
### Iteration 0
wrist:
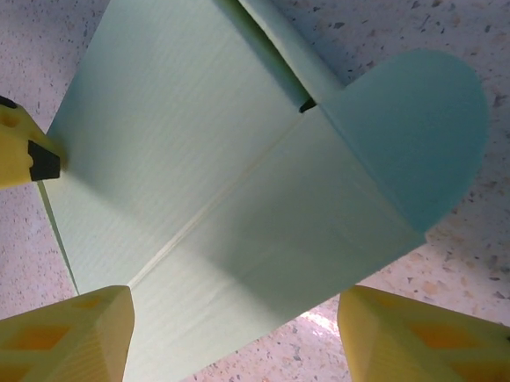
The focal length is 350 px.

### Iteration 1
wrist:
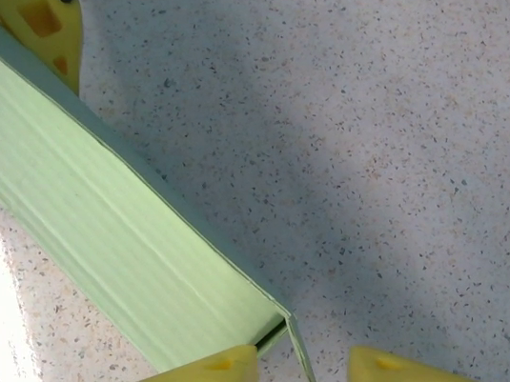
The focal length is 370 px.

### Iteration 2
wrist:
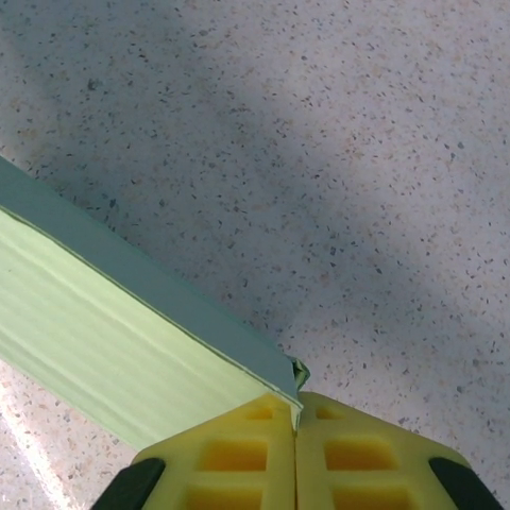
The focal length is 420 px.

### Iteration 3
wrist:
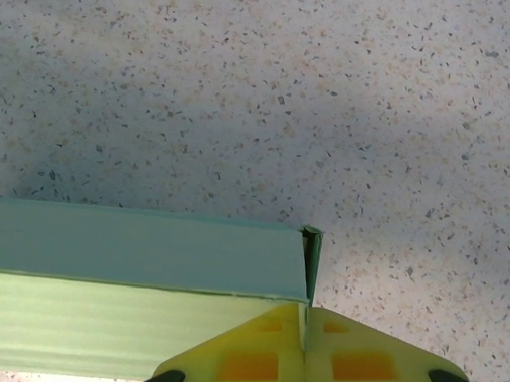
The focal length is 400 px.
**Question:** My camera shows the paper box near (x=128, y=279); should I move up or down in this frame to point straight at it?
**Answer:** Shift up.

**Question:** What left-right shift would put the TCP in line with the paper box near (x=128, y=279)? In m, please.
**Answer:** My estimate is 0.039 m to the left.

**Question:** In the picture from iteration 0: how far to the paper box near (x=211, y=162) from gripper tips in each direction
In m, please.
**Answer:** About 0.007 m to the left, 0.027 m up and 0.033 m forward.

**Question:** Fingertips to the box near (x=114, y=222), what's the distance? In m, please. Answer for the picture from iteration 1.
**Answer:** Estimated at 0.071 m.

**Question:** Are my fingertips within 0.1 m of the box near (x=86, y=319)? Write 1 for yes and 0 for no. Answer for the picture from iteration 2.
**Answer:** 1

